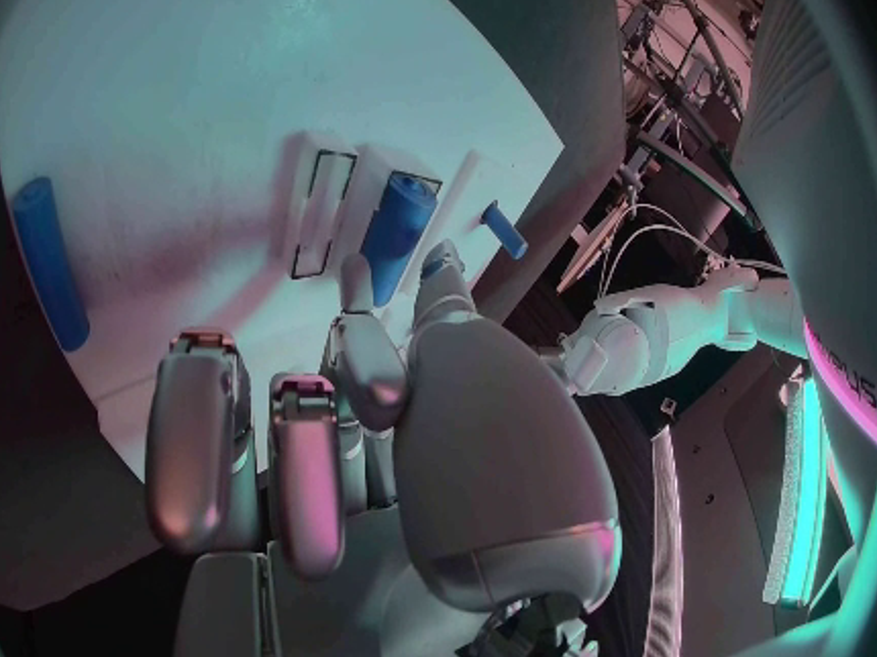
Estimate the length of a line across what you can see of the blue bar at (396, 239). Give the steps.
Real size ≈ 2.5 cm
Opposite edges: (367, 227), (414, 247)
Size in the image = √((414 - 367)² + (247 - 227)²) = 51 px
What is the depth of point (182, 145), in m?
0.062
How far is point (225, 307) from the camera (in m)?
0.119
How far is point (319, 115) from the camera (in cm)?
8.9
